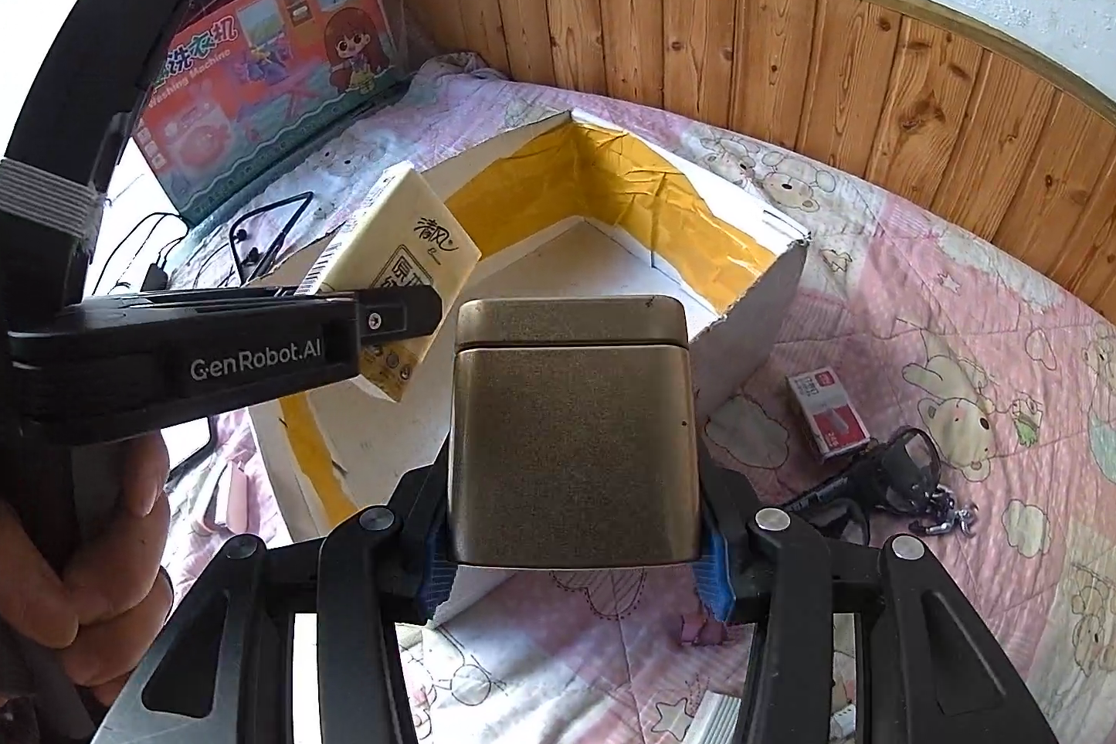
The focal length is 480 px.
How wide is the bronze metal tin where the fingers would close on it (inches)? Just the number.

1.7

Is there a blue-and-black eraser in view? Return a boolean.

False

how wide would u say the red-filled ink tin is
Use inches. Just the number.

No red-filled ink tin visible.

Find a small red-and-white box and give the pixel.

x=829, y=416

